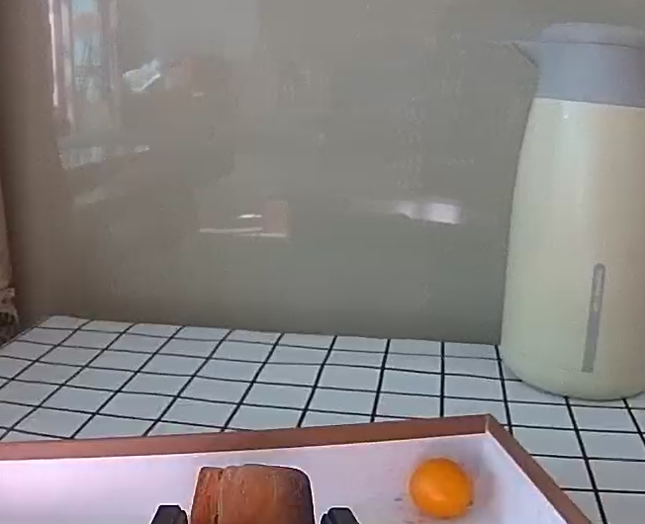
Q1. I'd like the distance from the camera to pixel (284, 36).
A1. 65.1 centimetres

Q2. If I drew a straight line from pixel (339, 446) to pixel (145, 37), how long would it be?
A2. 45.9 centimetres

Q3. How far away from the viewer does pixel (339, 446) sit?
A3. 38.4 centimetres

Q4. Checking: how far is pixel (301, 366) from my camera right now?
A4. 59.5 centimetres

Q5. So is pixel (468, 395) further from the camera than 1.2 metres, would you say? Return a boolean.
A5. false

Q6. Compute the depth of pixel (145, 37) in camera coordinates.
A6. 67.1 centimetres

